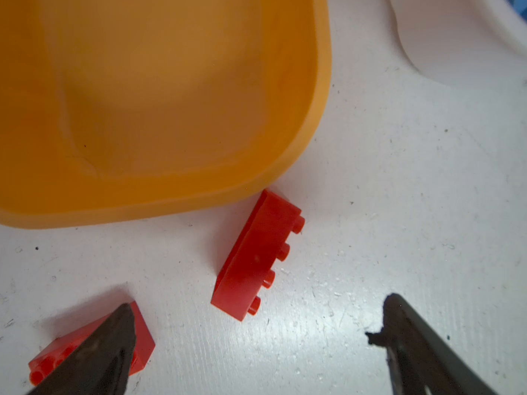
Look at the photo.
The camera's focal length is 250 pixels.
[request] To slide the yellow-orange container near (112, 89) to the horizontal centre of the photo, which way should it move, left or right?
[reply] Right.
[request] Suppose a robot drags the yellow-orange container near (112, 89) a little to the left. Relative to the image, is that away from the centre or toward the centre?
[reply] Away from the centre.
